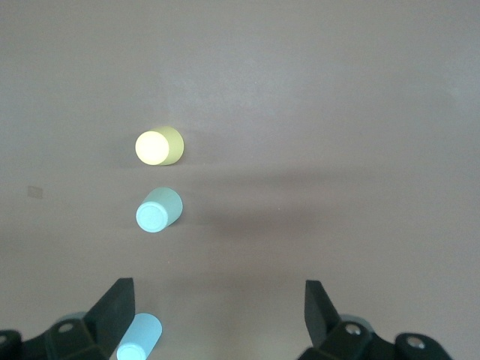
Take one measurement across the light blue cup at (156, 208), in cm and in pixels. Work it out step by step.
Actual size ≈ 6.4 cm
Edges: (146, 197), (171, 223)
Apparent size = sqrt((171 - 146)^2 + (223 - 197)^2) = 36 px
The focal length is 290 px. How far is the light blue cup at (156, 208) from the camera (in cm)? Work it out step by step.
Depth = focal length * actual size / apparent size = 290 * 6.4 / 36 = 51.6 cm
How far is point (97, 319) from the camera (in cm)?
11.5
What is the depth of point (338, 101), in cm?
54.7
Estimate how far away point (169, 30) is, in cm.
52.6
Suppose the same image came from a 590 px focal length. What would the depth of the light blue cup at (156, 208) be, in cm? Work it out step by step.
Depth = focal length * actual size / apparent size = 590 * 6.4 / 36 = 104.9 cm
